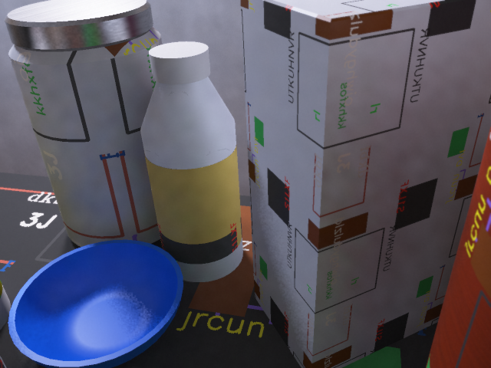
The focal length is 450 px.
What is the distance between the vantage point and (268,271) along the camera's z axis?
0.754ft

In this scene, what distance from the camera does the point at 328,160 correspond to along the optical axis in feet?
0.50

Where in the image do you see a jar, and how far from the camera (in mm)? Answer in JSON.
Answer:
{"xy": [90, 110], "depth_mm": 243}

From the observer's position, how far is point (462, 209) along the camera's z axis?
0.658 ft

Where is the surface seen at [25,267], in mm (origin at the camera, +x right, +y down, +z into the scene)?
(-145, 55, 296)

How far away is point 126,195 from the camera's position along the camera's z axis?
276 millimetres

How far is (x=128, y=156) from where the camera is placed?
0.867ft

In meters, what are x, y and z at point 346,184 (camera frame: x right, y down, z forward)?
(0.036, 0.000, 0.161)

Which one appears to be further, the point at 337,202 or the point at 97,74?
the point at 97,74

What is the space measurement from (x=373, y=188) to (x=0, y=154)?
0.64 meters

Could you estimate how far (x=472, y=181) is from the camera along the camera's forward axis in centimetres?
19.3

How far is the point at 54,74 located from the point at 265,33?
0.13 metres

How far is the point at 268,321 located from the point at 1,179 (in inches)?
11.15

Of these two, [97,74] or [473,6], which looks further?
[97,74]

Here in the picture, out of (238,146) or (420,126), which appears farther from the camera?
(238,146)

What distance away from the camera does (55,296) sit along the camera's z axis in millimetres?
256

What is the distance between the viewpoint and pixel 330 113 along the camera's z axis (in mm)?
142

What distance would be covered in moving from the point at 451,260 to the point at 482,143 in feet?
0.21
